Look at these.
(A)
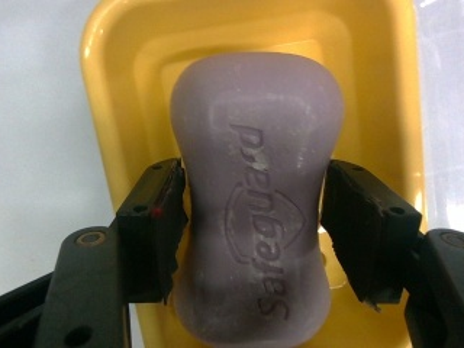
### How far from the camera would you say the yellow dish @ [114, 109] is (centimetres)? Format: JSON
{"answer_cm": 8.6}

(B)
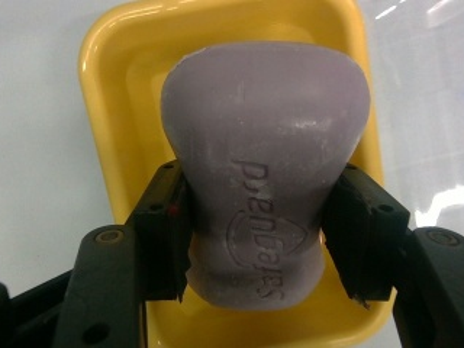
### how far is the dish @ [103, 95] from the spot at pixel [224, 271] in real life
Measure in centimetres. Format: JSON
{"answer_cm": 6.5}

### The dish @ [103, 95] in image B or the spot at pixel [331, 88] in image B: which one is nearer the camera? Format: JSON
{"answer": "spot at pixel [331, 88] in image B"}

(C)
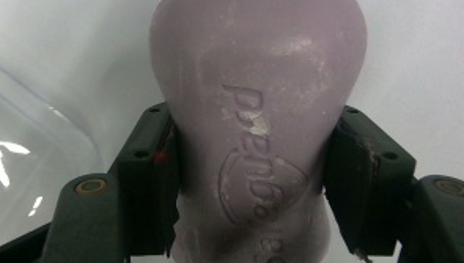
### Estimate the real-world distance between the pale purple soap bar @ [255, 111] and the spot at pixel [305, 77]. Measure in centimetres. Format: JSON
{"answer_cm": 1.2}

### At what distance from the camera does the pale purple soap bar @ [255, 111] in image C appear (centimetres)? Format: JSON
{"answer_cm": 7.0}

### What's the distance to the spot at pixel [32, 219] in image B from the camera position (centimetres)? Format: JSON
{"answer_cm": 13.9}

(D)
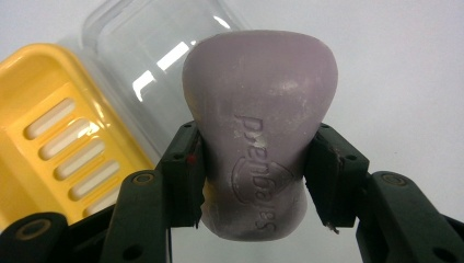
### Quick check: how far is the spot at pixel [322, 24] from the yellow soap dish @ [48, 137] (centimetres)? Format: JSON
{"answer_cm": 20.7}

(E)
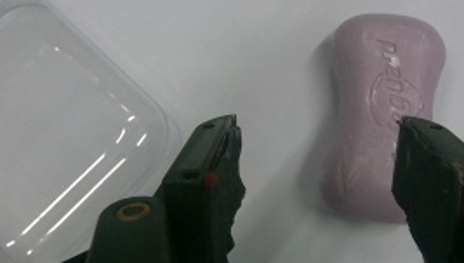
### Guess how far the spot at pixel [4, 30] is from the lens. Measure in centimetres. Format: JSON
{"answer_cm": 21.9}

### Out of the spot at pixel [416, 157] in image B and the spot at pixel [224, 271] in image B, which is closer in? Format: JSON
{"answer": "spot at pixel [224, 271] in image B"}

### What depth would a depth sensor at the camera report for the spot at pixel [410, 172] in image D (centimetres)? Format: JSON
{"answer_cm": 17.2}

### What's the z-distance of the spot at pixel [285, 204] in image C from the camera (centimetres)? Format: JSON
{"answer_cm": 8.0}

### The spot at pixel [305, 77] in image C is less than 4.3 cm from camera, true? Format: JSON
{"answer": false}

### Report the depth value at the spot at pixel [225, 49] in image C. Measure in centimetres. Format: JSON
{"answer_cm": 6.6}

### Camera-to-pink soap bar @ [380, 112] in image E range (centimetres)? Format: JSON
{"answer_cm": 14.4}

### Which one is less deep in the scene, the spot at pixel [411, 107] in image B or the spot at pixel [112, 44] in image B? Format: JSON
{"answer": "spot at pixel [112, 44] in image B"}

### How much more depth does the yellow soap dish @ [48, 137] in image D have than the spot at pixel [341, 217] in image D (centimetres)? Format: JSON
{"answer_cm": 8.9}

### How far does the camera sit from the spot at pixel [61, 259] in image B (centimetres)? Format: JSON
{"answer_cm": 14.2}

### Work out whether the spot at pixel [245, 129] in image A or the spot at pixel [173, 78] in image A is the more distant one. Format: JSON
{"answer": "spot at pixel [173, 78] in image A"}

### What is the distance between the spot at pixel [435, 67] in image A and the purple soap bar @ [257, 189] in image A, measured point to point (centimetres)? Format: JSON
{"answer_cm": 9.7}

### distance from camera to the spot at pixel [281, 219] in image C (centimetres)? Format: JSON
{"answer_cm": 8.2}

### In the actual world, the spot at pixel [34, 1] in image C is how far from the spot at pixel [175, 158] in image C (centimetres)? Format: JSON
{"answer_cm": 9.5}

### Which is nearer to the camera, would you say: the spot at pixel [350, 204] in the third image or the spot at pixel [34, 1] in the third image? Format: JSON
{"answer": "spot at pixel [350, 204] in the third image"}

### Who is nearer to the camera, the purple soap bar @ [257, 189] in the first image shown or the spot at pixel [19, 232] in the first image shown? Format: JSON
{"answer": "purple soap bar @ [257, 189] in the first image shown"}

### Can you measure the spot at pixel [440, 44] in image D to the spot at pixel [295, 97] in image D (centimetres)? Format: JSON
{"answer_cm": 17.6}

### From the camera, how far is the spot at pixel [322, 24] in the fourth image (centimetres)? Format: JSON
{"answer_cm": 16.8}

